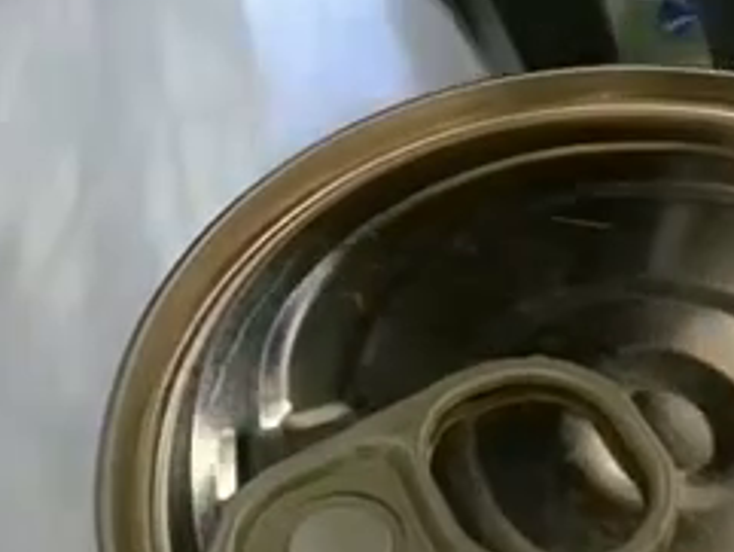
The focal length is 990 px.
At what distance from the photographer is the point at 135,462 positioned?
8.0cm

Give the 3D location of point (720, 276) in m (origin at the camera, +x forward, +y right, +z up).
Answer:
(0.089, 0.033, 0.000)

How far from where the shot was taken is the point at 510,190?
0.10 meters

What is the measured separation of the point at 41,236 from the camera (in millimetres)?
216

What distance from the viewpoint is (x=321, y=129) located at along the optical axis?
0.23 metres

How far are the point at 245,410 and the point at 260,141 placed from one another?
0.489 feet

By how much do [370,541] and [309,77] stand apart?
6.97 inches

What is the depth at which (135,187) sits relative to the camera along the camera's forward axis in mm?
222

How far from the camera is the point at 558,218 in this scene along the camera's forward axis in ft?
0.31

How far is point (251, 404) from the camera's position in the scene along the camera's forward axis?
0.09 m

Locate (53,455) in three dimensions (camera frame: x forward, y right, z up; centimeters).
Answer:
(18.5, -5.3, -3.2)

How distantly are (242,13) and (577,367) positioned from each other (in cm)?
18.8

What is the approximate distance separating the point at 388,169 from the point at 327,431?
0.086 ft

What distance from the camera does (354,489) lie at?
0.08 meters

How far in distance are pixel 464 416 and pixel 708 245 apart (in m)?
0.03

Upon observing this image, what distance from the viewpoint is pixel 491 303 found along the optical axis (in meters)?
0.09

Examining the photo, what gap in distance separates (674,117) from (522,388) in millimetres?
32

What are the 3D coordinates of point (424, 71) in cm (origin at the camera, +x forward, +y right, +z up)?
(23.8, 1.5, 4.7)
